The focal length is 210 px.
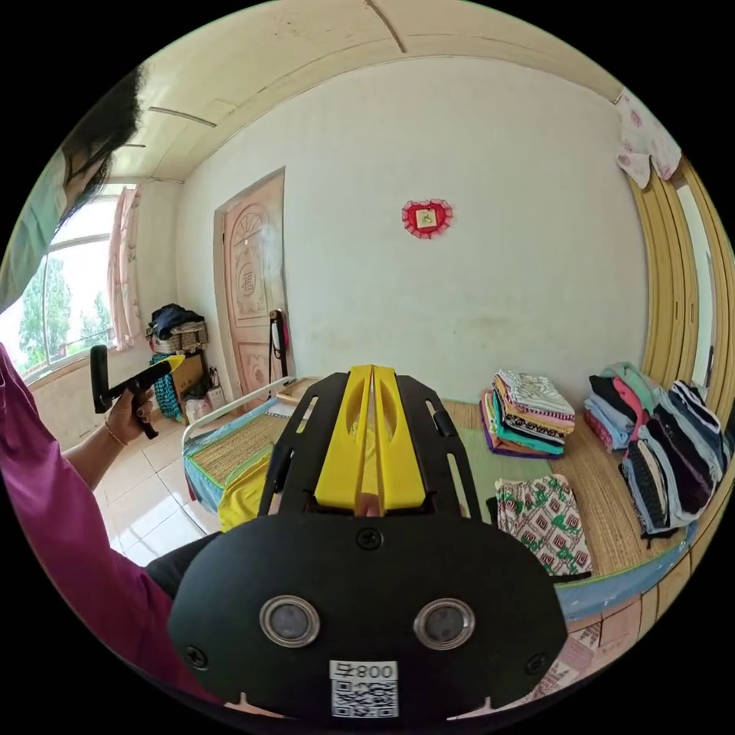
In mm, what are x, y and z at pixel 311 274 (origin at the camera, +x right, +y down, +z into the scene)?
(-416, -740, 1493)

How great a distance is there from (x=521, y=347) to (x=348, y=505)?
1.450 meters

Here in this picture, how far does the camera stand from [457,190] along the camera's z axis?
95.4cm

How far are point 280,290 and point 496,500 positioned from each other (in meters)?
1.968

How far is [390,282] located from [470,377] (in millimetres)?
808

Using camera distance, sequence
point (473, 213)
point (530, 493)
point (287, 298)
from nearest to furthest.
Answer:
point (530, 493) < point (473, 213) < point (287, 298)

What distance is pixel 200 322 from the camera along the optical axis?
6.802 feet

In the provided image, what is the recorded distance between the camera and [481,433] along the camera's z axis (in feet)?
3.357

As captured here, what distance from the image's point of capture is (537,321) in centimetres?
103.3

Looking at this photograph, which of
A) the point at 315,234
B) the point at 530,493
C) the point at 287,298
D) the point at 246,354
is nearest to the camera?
the point at 530,493

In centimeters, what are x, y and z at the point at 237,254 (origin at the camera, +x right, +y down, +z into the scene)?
(-131.5, -120.3, 176.7)

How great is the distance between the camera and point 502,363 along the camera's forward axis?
1.200 metres

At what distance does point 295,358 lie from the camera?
71.62 inches

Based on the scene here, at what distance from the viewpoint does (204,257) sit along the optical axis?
1.873 m

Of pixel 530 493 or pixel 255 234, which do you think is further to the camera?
pixel 255 234

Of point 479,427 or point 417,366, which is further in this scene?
point 417,366

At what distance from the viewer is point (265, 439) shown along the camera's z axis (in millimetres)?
1067

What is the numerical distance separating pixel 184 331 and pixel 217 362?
60.8 cm

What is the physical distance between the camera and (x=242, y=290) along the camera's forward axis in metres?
1.895

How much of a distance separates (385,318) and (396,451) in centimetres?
138.3

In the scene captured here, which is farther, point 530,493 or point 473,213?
point 473,213

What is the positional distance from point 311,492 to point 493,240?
1458mm

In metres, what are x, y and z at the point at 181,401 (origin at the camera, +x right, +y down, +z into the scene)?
(-2.425, 0.382, 2.180)
